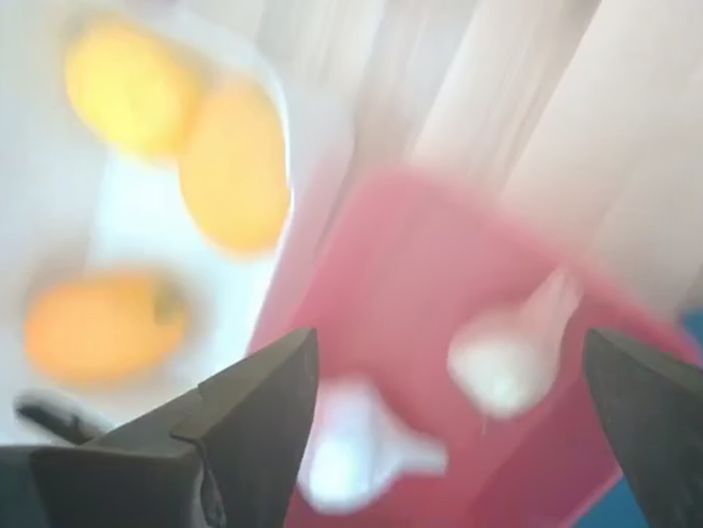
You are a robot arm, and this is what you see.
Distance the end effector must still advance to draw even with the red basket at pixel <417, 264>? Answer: Approximately 116 mm
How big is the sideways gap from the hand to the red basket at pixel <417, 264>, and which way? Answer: Left by 6 mm
